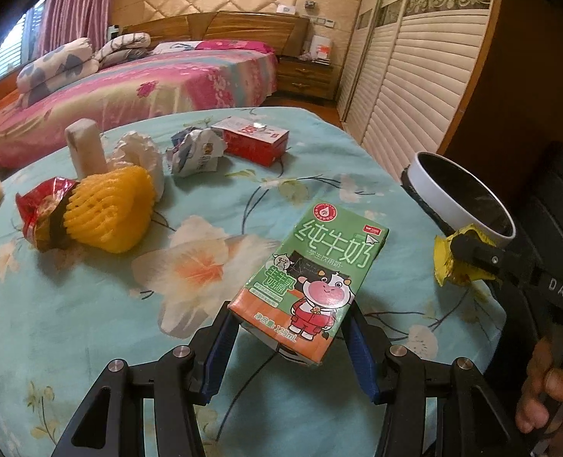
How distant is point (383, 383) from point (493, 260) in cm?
12.6

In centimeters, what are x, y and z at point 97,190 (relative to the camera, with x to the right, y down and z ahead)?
(-13.0, -2.9, 13.1)

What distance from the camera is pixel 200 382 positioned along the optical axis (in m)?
0.063

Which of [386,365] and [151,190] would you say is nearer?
[386,365]

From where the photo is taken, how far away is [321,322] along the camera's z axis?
0.089 m

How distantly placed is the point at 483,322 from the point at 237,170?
29.1 cm

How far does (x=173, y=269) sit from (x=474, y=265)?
215mm

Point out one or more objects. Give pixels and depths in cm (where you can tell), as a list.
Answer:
- red foil wrapper [43,213]
- green milk carton [317,274]: 10.4 cm
- louvred wardrobe [421,90]: 55.8 cm
- pink-covered bed [152,82]: 51.0 cm
- crumpled carton [196,155]: 21.1 cm
- red box [254,141]: 24.6 cm

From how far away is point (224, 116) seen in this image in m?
0.347

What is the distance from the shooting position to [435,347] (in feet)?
0.437

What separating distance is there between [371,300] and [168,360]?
138mm

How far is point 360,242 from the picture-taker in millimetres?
117

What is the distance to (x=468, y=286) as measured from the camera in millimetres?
177

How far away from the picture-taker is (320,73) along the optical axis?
1713 millimetres

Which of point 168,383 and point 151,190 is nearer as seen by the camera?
point 168,383

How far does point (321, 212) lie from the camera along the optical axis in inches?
5.13

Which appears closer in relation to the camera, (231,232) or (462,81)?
(231,232)

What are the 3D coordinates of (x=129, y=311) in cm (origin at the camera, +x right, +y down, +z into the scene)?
(-9.8, 5.1, 12.4)
